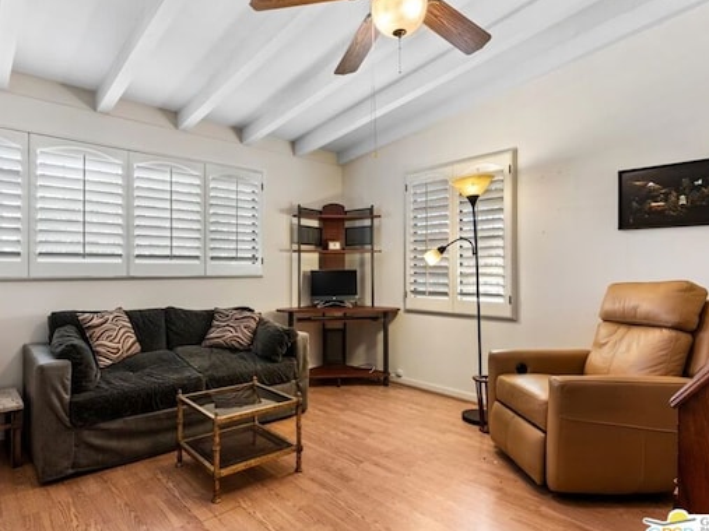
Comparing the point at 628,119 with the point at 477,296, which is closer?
the point at 628,119

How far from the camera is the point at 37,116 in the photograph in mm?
2910

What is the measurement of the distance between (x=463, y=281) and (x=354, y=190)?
5.88 ft

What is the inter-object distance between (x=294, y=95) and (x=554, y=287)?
8.61ft

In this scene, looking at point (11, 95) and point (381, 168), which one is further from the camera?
point (381, 168)

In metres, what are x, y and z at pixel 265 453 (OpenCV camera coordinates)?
(-0.53, 1.09, 2.38)

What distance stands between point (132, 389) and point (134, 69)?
2.09m

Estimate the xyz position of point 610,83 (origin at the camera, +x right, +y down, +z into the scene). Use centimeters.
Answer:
(182, -131, 309)

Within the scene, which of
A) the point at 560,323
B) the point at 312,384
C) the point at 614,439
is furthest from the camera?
the point at 312,384

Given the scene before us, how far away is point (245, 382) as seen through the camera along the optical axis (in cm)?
305

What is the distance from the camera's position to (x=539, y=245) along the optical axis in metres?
3.44

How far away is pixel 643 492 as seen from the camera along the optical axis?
2.23 m

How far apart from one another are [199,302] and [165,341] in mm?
536

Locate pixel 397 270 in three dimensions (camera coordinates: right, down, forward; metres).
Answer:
(0.44, 0.05, 4.42)

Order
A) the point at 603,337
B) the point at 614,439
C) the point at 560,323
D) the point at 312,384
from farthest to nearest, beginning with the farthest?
the point at 312,384
the point at 560,323
the point at 603,337
the point at 614,439

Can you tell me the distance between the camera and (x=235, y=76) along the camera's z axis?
2.85 m

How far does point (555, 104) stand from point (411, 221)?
5.19 ft

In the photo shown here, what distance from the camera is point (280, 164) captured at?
4491 mm

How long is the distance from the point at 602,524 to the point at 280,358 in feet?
7.44

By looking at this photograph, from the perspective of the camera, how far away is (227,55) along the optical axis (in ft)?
9.23

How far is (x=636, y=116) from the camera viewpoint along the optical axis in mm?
2984

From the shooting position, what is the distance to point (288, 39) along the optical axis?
8.62ft
